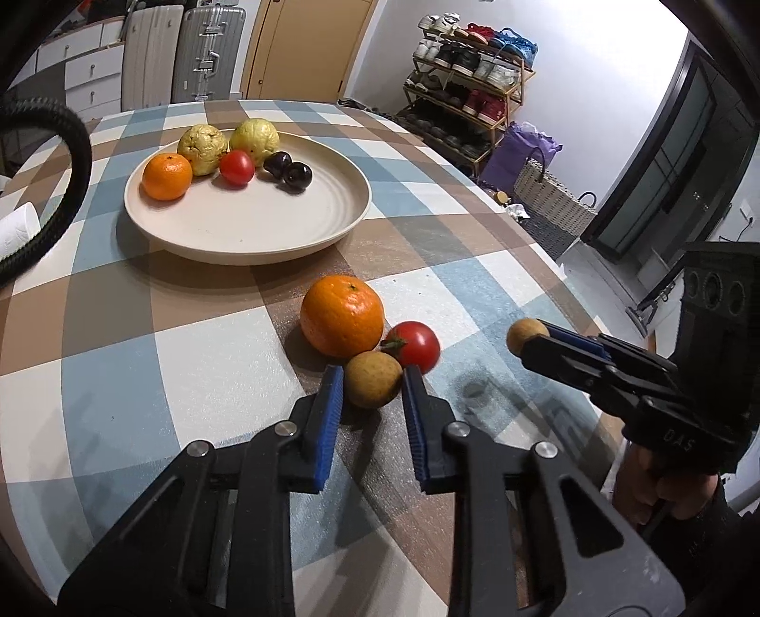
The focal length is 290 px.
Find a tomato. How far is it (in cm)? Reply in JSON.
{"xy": [414, 341], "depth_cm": 16.2}
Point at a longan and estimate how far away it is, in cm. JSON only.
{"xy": [372, 384], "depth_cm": 13.8}
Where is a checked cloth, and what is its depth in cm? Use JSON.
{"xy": [142, 341], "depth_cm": 13.6}
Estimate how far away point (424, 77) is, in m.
1.564
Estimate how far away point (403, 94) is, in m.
2.148
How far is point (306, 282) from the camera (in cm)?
20.9
